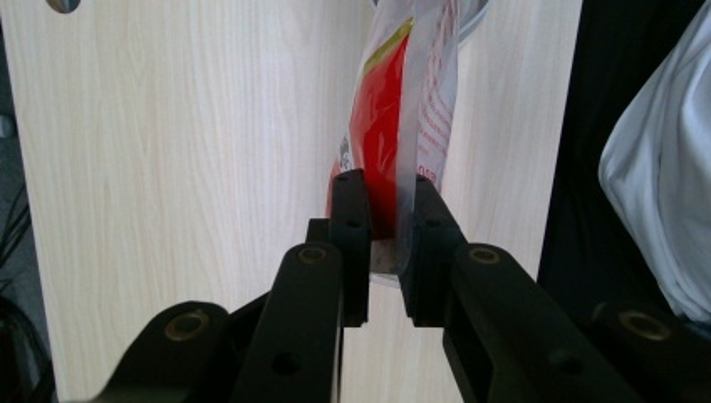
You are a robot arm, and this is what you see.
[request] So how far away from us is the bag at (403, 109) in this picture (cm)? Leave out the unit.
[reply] 9.7
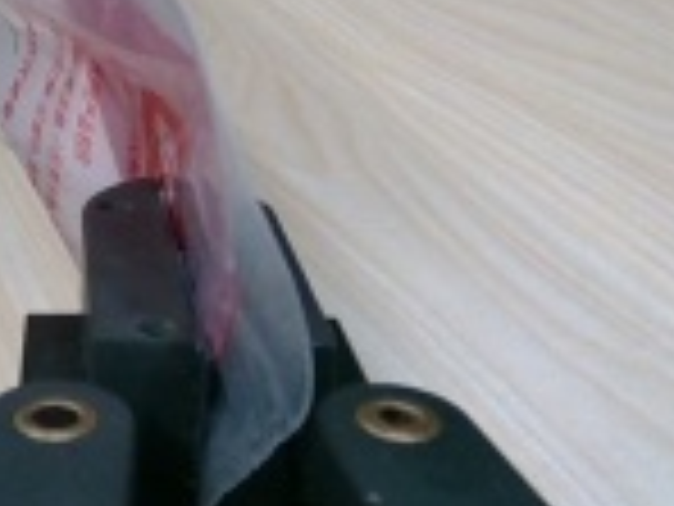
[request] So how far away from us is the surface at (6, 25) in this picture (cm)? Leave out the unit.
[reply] 12.1
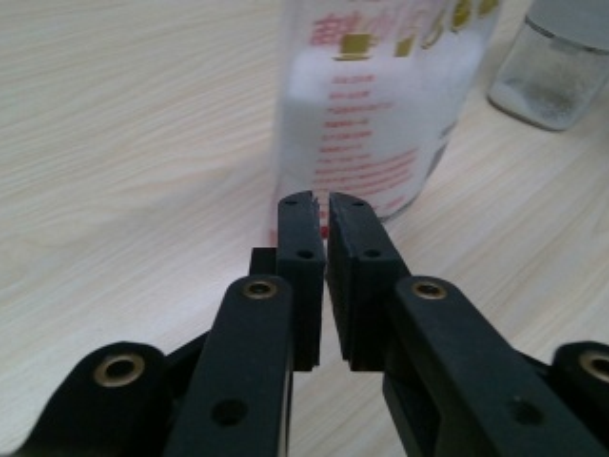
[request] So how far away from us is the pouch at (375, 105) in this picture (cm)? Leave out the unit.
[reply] 14.9
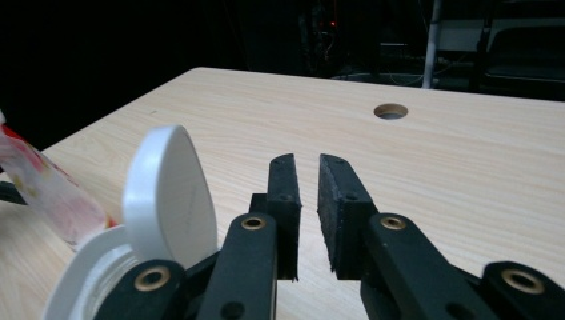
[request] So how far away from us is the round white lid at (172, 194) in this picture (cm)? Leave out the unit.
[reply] 11.9
